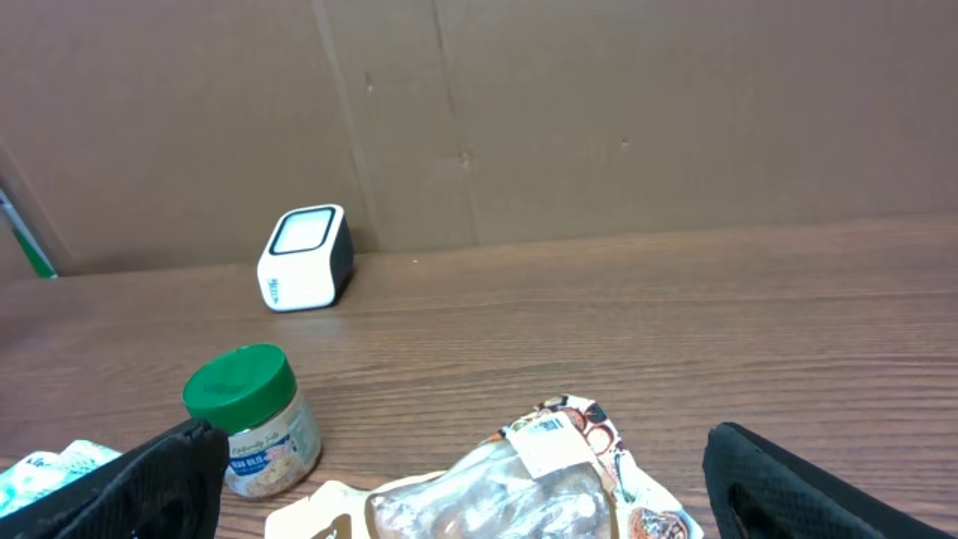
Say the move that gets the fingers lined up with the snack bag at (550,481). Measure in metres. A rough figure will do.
Move 0.04 m to the right and 0.14 m down to align with the snack bag at (550,481).
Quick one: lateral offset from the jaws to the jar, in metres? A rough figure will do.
Roughly 0.15 m to the left.
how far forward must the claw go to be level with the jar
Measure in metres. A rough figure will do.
Looks like 0.17 m.
